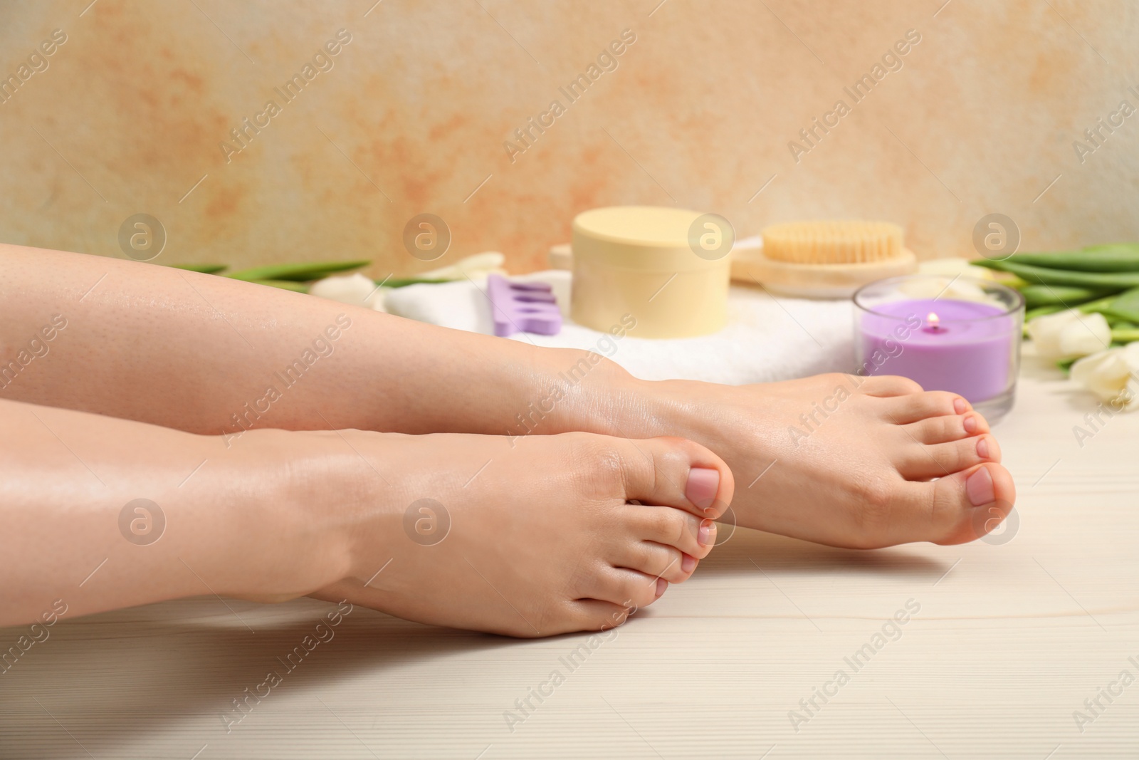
The direct distance between the folded white towel at (710,359) and the wooden bath brush at (823,256) works out to 5in.
From one end to the other, the glass candle holder at (943,336) is roughly 4in.
Based on the photo, the length of the jar lid at (638,237) is estimated at 4in.
